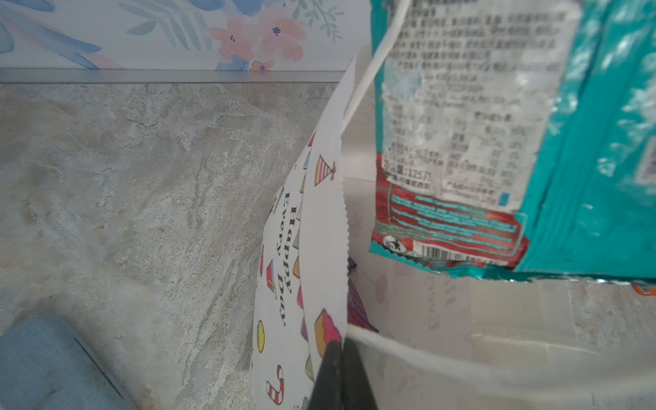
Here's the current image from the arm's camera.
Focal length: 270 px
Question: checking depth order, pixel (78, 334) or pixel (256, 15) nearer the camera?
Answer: Pixel (78, 334)

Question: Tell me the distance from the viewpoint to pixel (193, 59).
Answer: 44.1 cm

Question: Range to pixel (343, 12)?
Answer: 42.0 cm

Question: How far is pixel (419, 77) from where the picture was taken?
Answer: 7.4 cm

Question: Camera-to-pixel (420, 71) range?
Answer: 7.3 cm

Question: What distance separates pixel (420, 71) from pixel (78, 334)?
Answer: 38.6 cm

